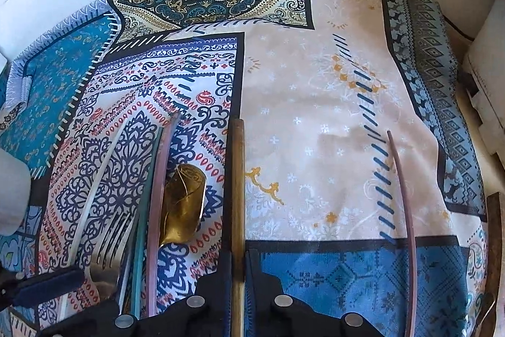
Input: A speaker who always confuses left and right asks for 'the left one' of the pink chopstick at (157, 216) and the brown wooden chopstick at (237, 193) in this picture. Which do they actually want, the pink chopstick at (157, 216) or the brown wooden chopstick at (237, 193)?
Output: the brown wooden chopstick
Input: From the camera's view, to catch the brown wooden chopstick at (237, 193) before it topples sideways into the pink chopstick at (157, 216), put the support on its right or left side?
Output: left
